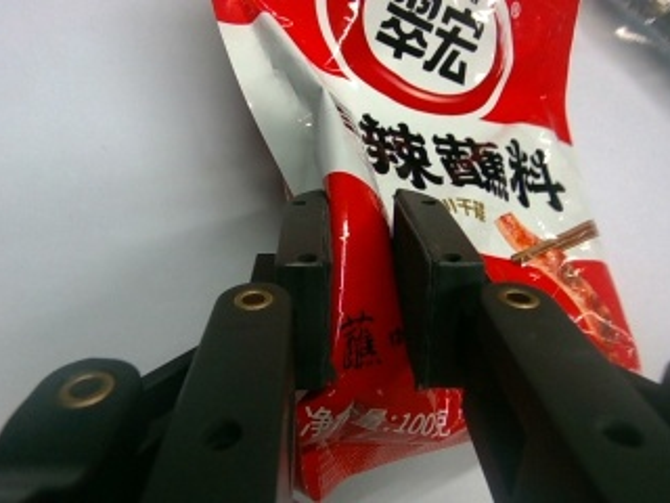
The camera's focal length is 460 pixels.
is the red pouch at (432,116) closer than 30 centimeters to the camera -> Yes.
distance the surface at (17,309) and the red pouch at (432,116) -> It's about 13.2 centimeters.
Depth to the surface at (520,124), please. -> I'd say 17.2 centimeters.
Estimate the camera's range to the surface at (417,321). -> It's about 8.8 centimeters away.
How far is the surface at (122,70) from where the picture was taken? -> Close to 13.6 centimeters.
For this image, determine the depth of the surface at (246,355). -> That's 6.3 centimeters.
